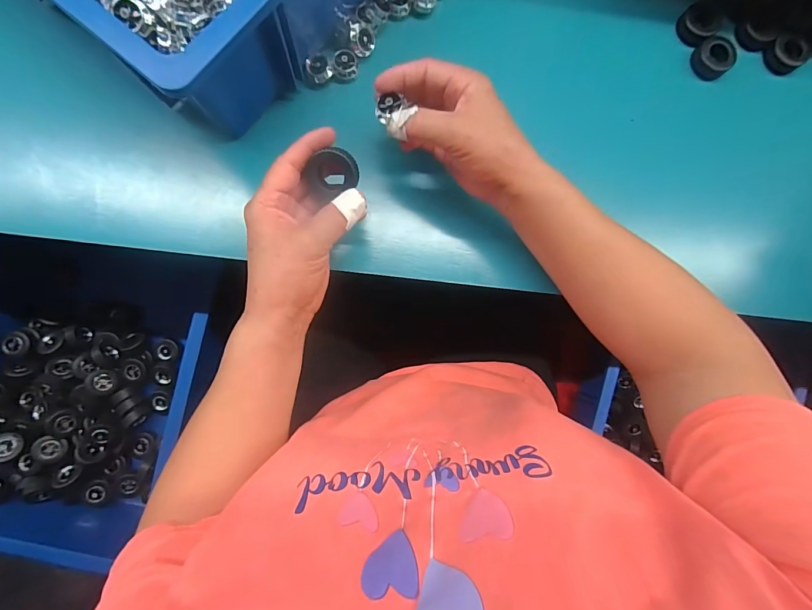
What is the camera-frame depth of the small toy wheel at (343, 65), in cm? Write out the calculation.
Edges: (344, 48), (344, 83)
Actual size across the view ≈ 3.3 cm
Apparent size = 83 − 48 = 35 px
Focal length ≈ 380 px
Depth = focal length × actual size ÷ apparent size = 380 × 3.3 ÷ 35 = 35.8 cm
